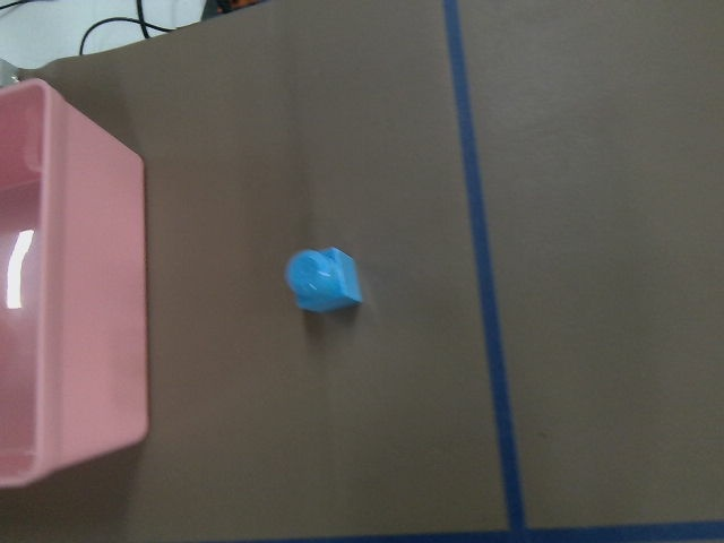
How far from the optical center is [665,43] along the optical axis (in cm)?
33.3

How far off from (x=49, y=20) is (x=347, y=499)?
644mm

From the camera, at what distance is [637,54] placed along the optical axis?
0.34m

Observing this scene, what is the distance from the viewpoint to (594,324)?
31.5 centimetres

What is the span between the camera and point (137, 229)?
398mm

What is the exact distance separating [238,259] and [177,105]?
0.14m

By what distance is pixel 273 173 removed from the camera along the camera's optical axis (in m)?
0.39

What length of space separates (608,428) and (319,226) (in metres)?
0.22

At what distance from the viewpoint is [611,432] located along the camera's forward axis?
0.30m

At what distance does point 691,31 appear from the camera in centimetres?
33.0

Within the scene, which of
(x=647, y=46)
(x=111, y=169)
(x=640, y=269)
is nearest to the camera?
(x=640, y=269)

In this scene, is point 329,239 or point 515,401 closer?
point 515,401

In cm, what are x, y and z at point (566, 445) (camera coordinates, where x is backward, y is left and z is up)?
(-30.7, -11.9, -10.3)

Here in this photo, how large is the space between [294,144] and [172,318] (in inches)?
6.17

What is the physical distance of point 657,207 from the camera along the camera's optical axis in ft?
1.04

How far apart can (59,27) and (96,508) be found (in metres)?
0.54

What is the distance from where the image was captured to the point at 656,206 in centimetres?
31.8

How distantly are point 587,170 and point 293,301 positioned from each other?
0.21 meters

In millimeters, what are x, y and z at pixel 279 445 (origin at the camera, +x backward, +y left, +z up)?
(-349, 56, -117)

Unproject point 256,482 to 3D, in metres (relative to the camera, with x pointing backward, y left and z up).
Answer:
(-0.348, 0.071, -0.142)

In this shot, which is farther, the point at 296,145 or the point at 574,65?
the point at 296,145

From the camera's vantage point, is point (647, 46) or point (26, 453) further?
point (26, 453)

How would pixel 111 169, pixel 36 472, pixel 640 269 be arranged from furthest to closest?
pixel 111 169, pixel 640 269, pixel 36 472
